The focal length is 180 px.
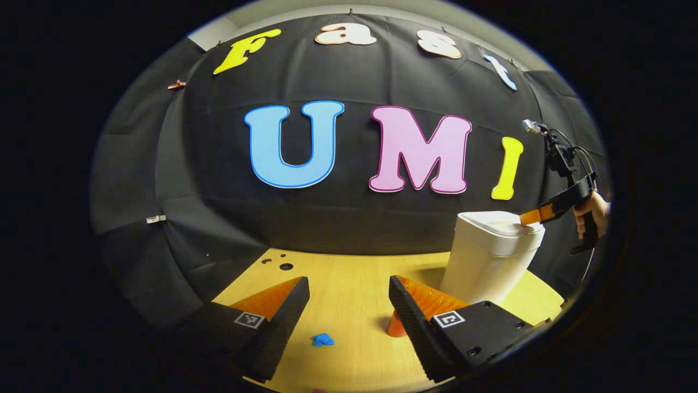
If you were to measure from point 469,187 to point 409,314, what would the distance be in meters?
0.613

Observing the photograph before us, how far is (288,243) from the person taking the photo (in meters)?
0.642

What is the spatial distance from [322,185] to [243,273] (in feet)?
1.502

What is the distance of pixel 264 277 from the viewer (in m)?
0.492

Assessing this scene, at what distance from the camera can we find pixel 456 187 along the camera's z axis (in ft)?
1.740

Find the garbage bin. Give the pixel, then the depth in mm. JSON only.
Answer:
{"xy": [491, 256], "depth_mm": 232}

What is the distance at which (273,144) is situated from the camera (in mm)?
500

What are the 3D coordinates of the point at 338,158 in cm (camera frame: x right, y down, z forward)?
(-3.2, -15.2, 52.6)

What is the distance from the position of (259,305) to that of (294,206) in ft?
1.650

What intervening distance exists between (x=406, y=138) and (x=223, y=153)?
64.5 cm

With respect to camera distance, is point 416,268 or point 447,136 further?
point 416,268

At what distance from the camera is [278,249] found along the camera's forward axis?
0.681 metres

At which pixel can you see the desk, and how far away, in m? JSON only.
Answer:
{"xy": [349, 305], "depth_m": 0.402}

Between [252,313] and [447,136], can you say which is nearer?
[252,313]

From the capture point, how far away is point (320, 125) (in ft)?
1.629

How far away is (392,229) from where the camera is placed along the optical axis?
0.603 m

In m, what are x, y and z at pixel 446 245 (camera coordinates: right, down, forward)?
(0.394, 0.204, 0.604)

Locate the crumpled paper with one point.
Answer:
[322, 339]

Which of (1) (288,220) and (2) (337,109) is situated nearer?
(2) (337,109)

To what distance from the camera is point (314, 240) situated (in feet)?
2.079
